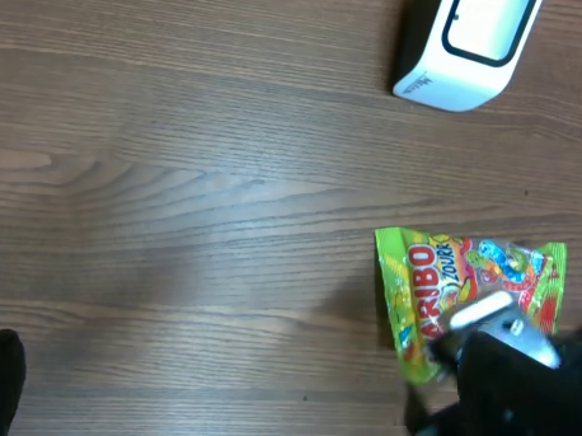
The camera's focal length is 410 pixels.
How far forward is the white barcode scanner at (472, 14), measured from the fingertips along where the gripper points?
31.0 centimeters

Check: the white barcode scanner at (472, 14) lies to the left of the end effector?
No

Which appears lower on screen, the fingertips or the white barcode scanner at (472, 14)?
The fingertips

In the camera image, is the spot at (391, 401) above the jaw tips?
No

